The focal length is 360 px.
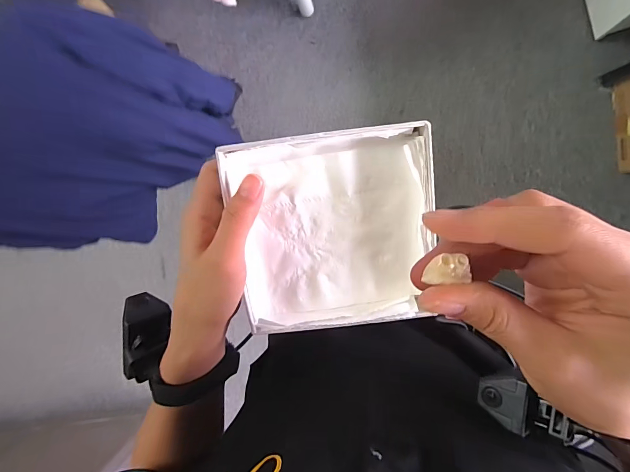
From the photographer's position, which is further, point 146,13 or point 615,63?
point 146,13

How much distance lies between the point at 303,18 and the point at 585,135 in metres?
1.04

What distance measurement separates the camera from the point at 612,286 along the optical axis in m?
0.11

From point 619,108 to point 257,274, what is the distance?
1412mm

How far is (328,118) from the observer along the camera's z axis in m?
1.28

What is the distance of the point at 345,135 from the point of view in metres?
0.20

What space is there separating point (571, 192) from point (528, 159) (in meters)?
0.17

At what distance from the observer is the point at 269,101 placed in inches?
51.37

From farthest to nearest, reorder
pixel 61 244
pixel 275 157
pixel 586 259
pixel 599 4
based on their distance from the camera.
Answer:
pixel 599 4 → pixel 61 244 → pixel 275 157 → pixel 586 259

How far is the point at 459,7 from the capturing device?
3.807ft

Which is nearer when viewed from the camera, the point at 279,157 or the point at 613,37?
the point at 279,157

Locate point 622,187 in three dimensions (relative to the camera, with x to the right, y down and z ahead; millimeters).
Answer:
(1019, -162, 1135)

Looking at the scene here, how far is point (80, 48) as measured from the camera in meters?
0.54

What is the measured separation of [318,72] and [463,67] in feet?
1.63

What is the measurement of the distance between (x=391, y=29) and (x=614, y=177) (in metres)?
0.90

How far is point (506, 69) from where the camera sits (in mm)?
1178

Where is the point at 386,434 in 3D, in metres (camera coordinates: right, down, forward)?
(0.041, 0.112, 0.202)

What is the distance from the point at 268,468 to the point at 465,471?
0.10m

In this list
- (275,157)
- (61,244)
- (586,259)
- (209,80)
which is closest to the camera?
(586,259)

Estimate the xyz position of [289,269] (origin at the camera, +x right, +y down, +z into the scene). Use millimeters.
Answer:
(-17, 23, 245)

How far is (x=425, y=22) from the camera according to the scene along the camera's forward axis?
1.18m

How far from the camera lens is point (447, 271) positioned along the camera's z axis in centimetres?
12.4

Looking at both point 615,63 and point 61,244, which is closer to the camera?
point 61,244
